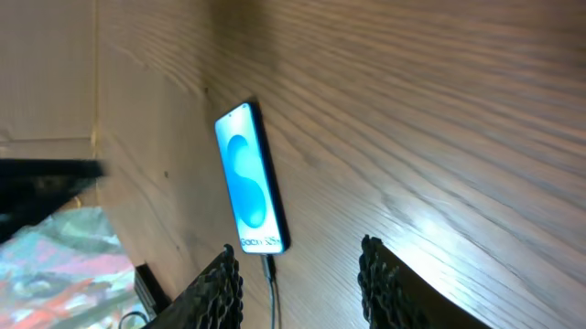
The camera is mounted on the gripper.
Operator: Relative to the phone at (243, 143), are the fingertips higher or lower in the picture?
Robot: Lower
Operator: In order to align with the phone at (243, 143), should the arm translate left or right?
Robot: Left
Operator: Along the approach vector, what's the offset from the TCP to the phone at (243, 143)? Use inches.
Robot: Approx. 8.6 in
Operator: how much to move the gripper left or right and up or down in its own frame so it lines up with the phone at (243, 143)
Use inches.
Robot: 2.0 in left, then 1.5 in down
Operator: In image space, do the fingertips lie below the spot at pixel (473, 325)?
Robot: No
